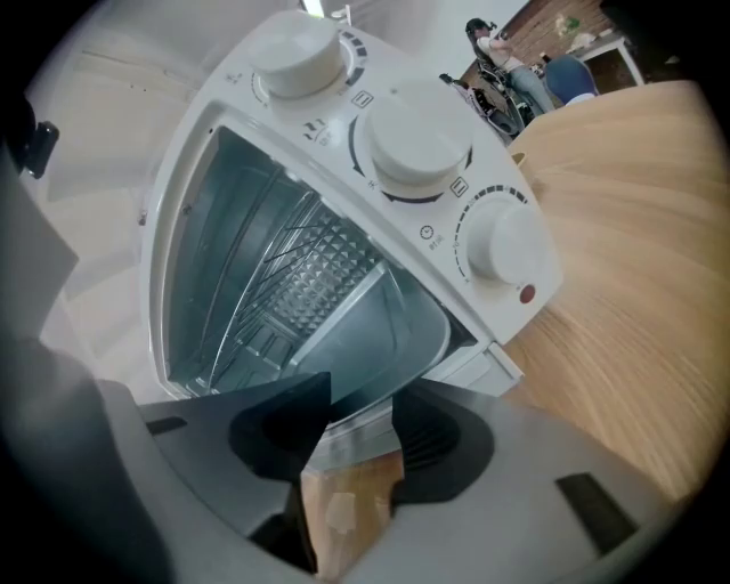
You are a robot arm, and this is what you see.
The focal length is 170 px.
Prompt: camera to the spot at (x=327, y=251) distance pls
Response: Around 12.7 in.

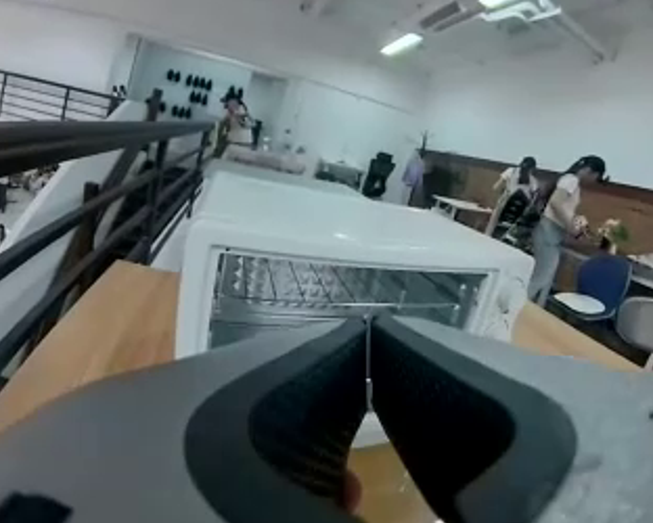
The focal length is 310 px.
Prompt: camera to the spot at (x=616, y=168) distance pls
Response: Around 89.8 in.

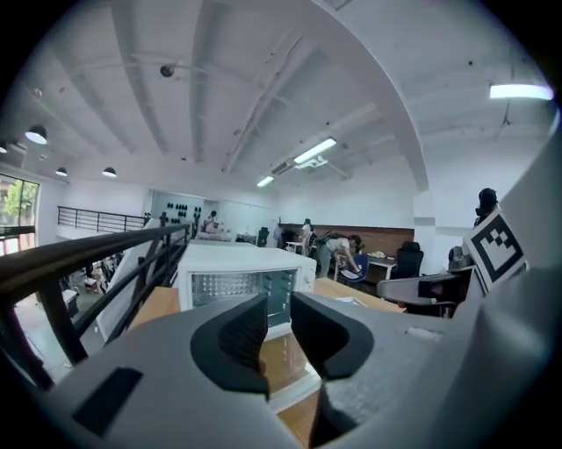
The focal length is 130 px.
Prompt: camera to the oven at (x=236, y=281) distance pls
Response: Around 22.0 in.

